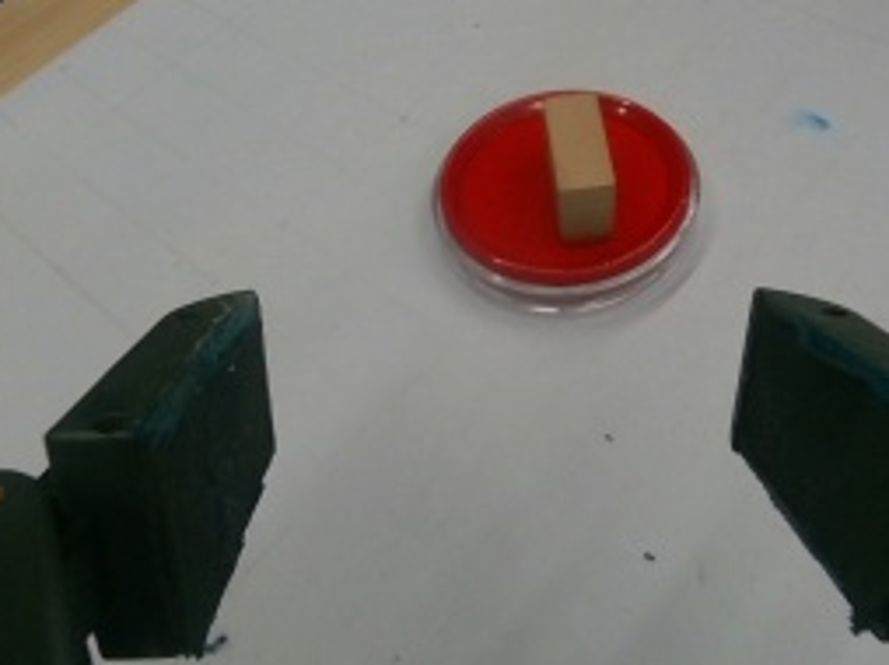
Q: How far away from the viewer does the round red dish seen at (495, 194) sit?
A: 9.2 inches
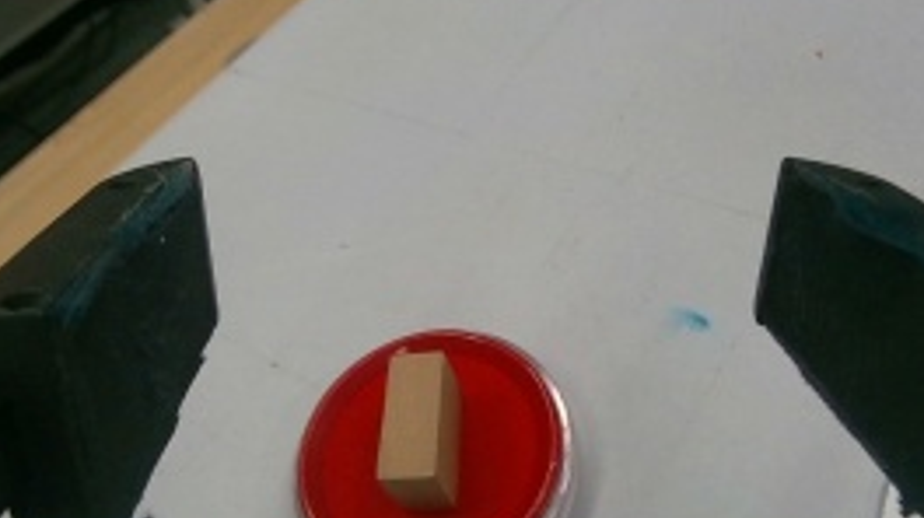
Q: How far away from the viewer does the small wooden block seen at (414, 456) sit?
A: 7.2 inches
